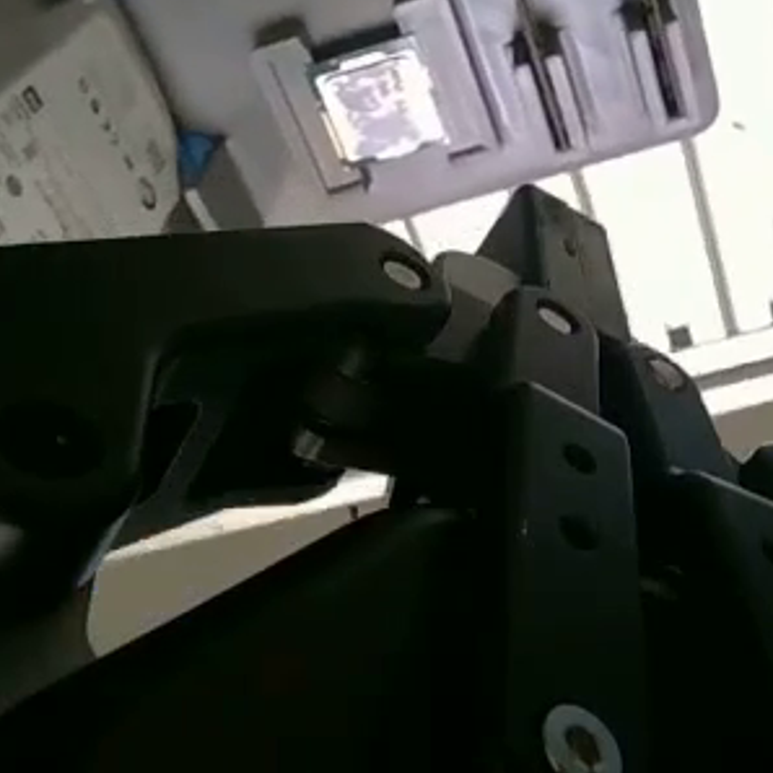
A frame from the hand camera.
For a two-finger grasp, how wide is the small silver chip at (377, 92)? 37 mm
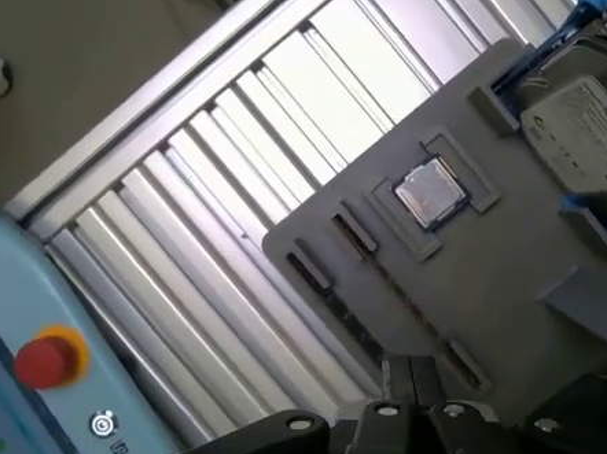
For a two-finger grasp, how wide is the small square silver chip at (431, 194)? 33 mm
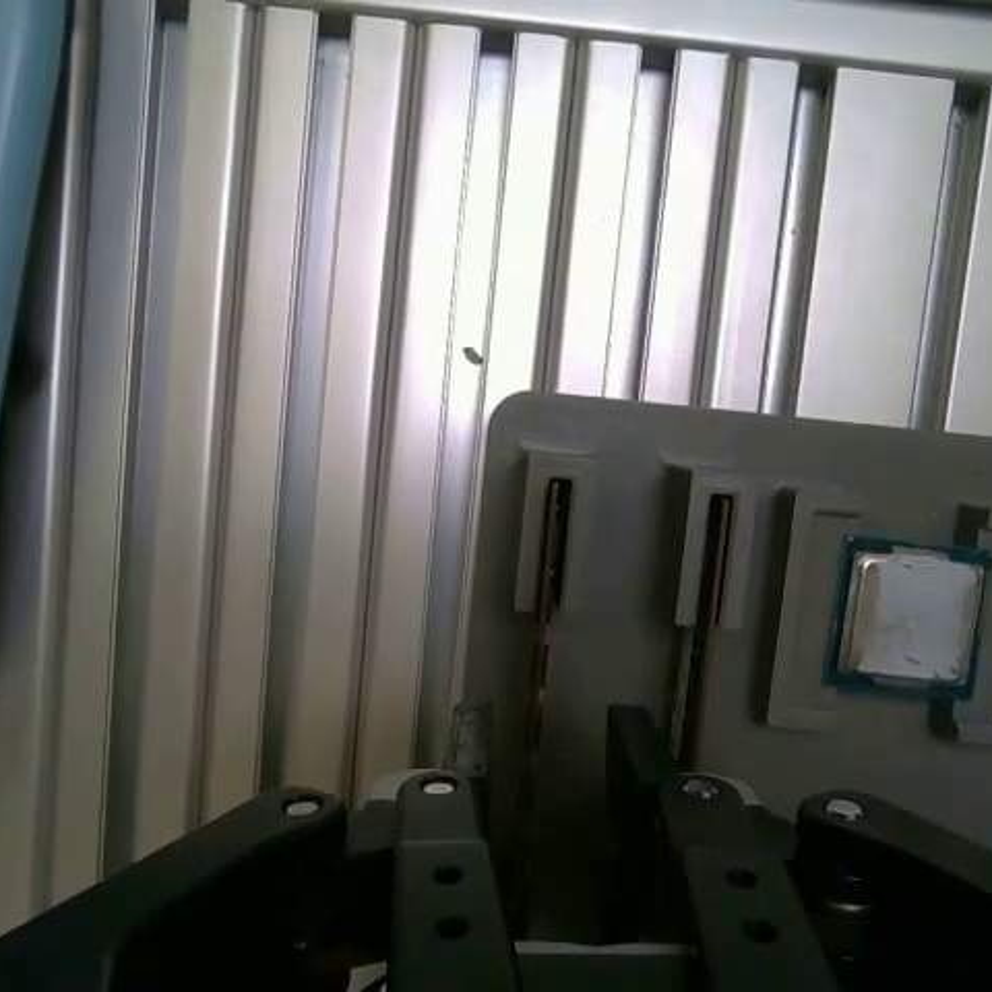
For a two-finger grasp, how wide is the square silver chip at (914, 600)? 31 mm
